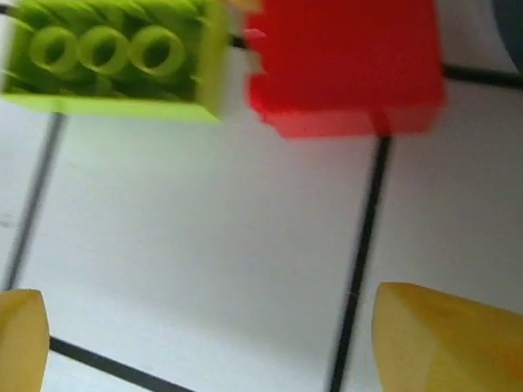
The lime green lego at column 117, row 55 is on the left or the right of the end effector?
Left.
Suppose you drive the end effector forward by 100 millimeters. Would you still come up short of the lime green lego at column 117, row 55? Return a boolean.
False
According to the camera on the gripper, do we move up or down to point at the lime green lego at column 117, row 55?
Up.
